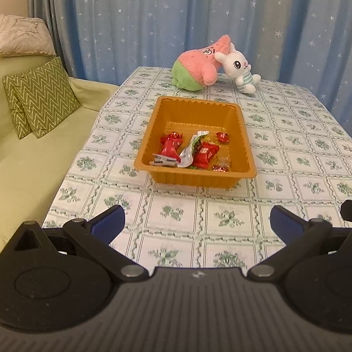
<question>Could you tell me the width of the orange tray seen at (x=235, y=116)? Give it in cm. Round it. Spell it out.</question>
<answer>Twenty-two centimetres.</answer>
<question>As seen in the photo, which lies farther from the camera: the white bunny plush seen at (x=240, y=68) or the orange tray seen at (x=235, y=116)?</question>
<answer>The white bunny plush.</answer>
